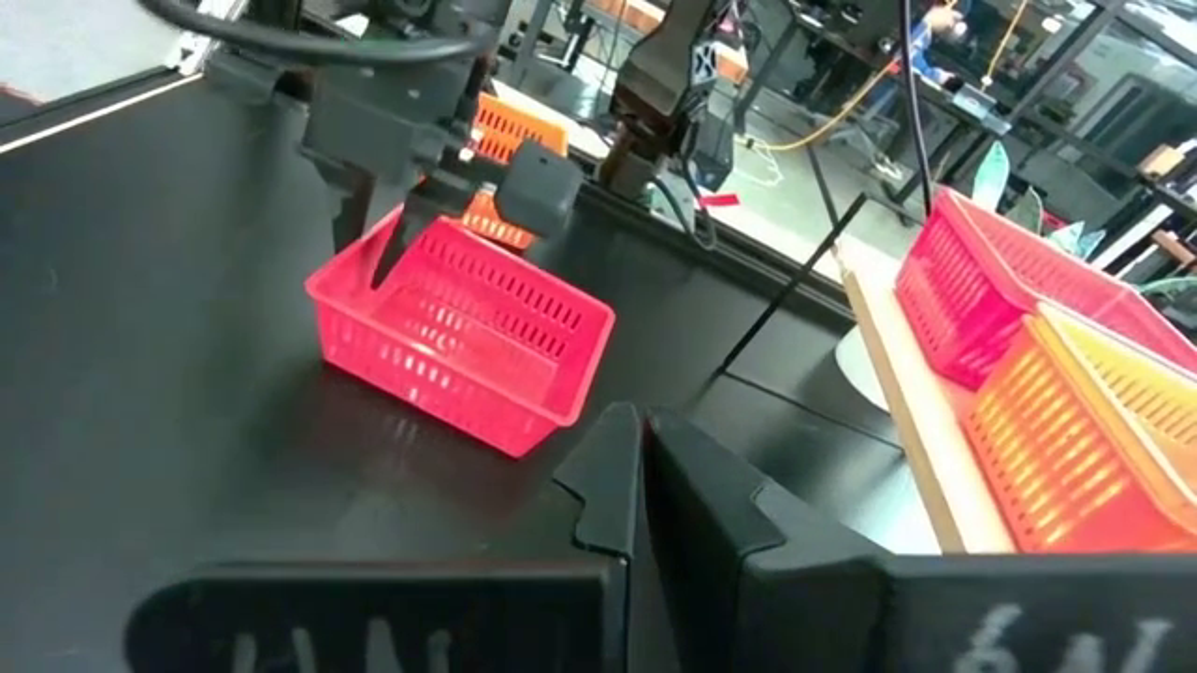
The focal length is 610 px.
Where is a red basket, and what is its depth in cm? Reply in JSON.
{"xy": [475, 337], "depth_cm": 40.7}
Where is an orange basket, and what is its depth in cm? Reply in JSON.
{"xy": [1081, 419], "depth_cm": 22.5}
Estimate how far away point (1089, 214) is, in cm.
350.2
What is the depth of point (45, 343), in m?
0.28
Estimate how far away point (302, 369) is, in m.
0.33
